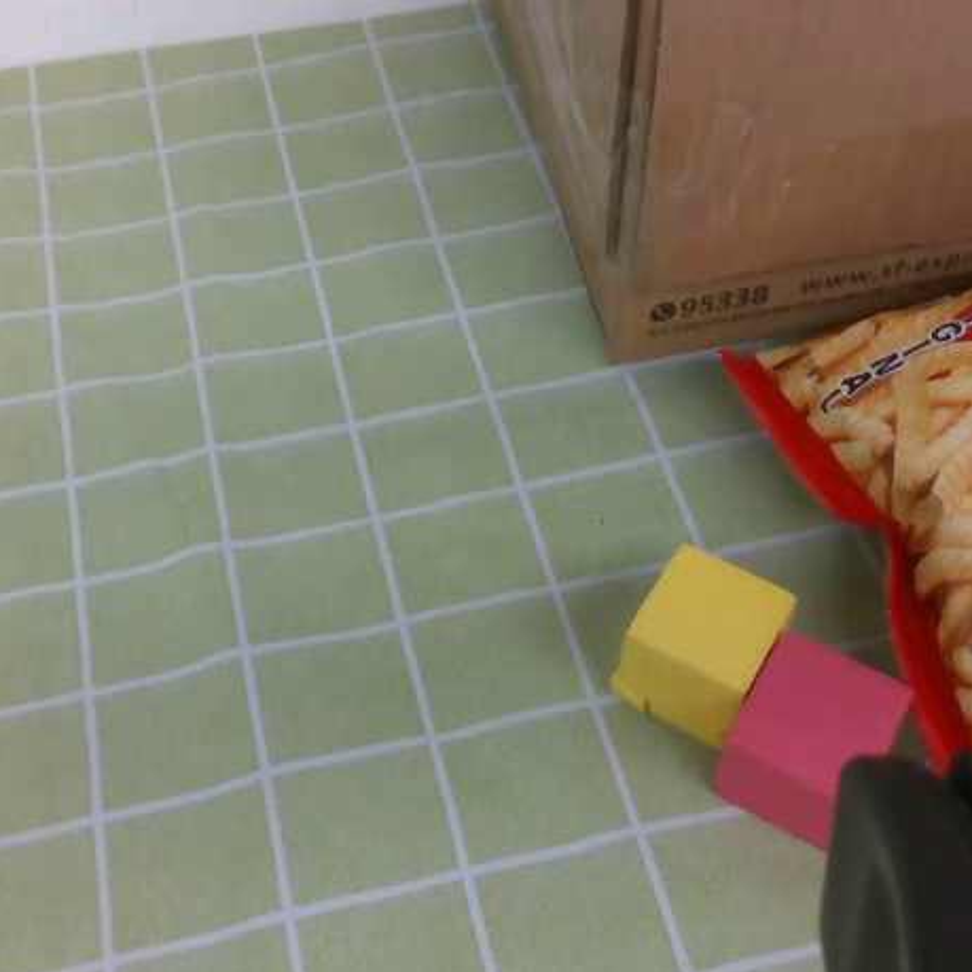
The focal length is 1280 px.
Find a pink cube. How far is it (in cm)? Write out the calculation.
Position in the image: (818, 710)
Edge pixels: (769, 820), (850, 659)
Apparent size = √((850 - 769)² + (820 - 659)²) = 180 px
Real size ≈ 4.8 cm
Distance from the camera = focal length · real size / apparent size = 1280 · 4.8 / 180 = 34.1 cm
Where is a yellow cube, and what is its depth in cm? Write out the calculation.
Position in the image: (699, 640)
Edge pixels: (663, 717), (738, 567)
Apparent size = √((738 - 663)² + (717 - 567)²) = 168 px
Real size ≈ 4.7 cm
Distance from the camera = focal length · real size / apparent size = 1280 · 4.7 / 168 = 35.8 cm
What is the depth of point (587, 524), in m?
0.407
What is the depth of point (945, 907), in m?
0.084
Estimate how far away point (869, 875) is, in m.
0.099
